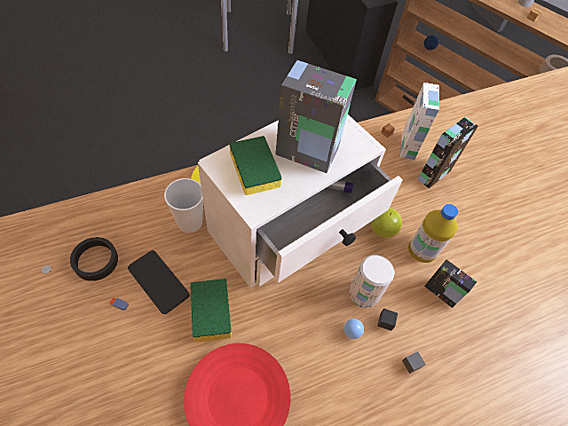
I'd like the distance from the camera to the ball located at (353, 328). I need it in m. 0.884 m
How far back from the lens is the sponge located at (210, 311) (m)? 0.884 m
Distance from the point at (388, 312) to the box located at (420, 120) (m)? 0.463 m
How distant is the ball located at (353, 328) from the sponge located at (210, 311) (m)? 0.284 m
